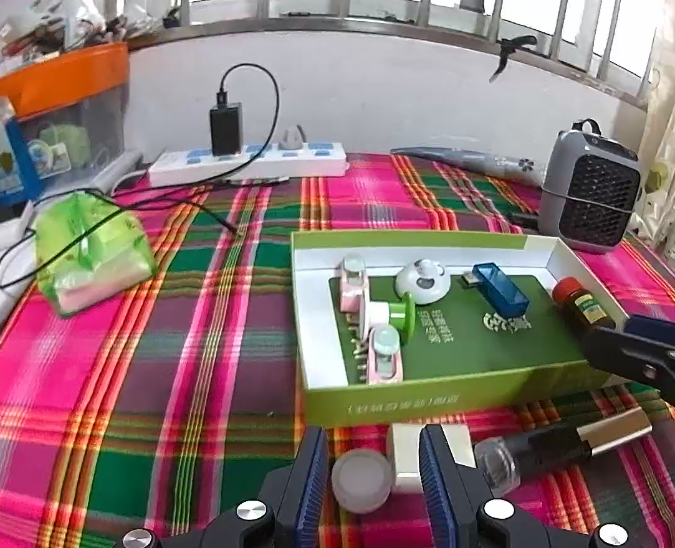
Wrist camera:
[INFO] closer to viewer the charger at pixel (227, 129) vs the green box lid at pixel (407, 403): The green box lid.
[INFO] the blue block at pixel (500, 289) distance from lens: 27.1 centimeters.
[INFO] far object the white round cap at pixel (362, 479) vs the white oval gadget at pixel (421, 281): The white oval gadget.
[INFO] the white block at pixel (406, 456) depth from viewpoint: 15.6 centimeters.
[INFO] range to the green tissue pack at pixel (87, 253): 24.7 centimeters.
